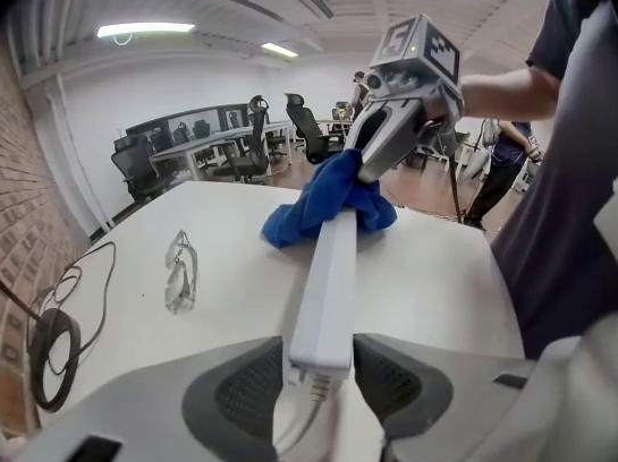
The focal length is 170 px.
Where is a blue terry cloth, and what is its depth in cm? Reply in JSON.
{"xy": [335, 187], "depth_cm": 15.3}
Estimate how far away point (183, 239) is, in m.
0.239
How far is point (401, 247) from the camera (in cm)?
21.6
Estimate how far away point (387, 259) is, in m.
0.200
